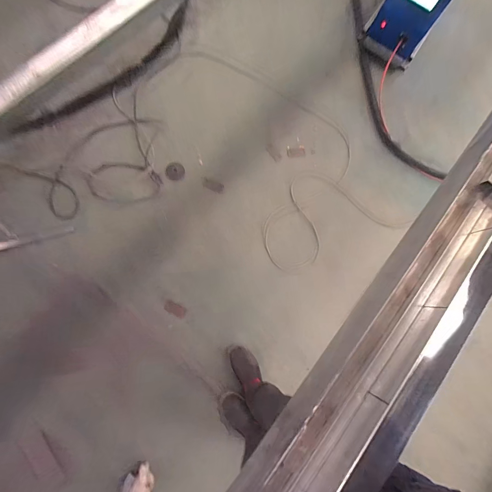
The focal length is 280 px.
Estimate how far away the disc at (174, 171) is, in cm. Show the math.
Edge pixels: (165, 171), (185, 171)
True span ~ 9.2 cm
Span in the image = 185 - 165 = 20 px
Depth = focal length * true span / span in the image = 280 * 9.2 / 20 = 128.8 cm
